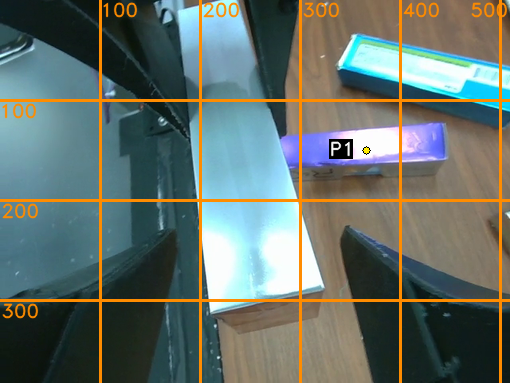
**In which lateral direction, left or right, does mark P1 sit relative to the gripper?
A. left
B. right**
B

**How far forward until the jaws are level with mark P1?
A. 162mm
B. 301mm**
A

